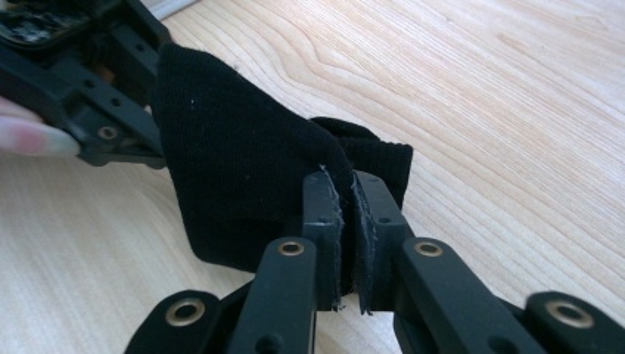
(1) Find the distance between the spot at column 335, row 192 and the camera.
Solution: About 9.3 cm from the camera.
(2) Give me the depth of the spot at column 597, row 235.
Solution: Around 15.5 cm.
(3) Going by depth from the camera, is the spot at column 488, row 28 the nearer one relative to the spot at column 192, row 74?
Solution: No.
